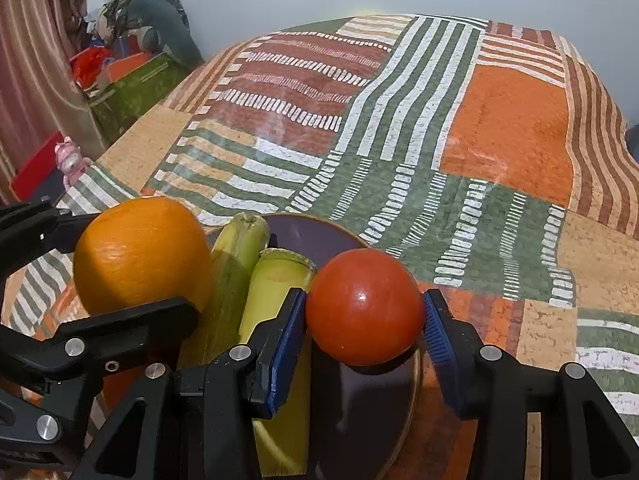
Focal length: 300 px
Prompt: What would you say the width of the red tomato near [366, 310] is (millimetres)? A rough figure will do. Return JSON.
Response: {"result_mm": 45}

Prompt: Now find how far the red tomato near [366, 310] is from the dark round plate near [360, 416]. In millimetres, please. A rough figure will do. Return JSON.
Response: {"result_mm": 50}

